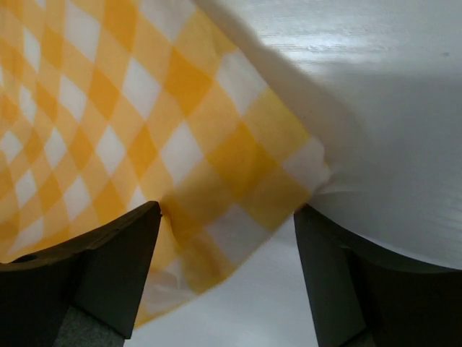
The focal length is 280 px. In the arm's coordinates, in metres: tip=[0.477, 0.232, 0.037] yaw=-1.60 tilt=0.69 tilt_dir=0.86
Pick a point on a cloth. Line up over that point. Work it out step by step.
Cloth: pixel (132, 105)
Where the gripper would land: (226, 207)
Error right in the image ≈ -0.067 m
Error up in the image ≈ 0.045 m
Image right, in the arm's axes = (cos(yaw), sin(yaw)) = (cos(-1.60), sin(-1.60)) = (-0.029, -1.000)
Image up, in the arm's axes = (-sin(yaw), cos(yaw)) = (1.000, -0.029)
Move = error right * image right + error up * image up = -0.067 * (-0.029, -1.000) + 0.045 * (1.000, -0.029) = (0.047, 0.066) m
New position = tip + move = (0.477, 0.232) + (0.047, 0.066) = (0.524, 0.298) m
Length of the move = sqrt(0.047^2 + 0.066^2) = 0.081 m
Lined up already (within 0.02 m)? 0.081 >= 0.02, so no
